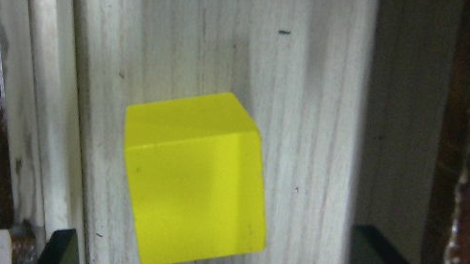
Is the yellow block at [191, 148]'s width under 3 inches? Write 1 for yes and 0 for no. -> 1
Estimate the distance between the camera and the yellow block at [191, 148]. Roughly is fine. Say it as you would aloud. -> Six inches.
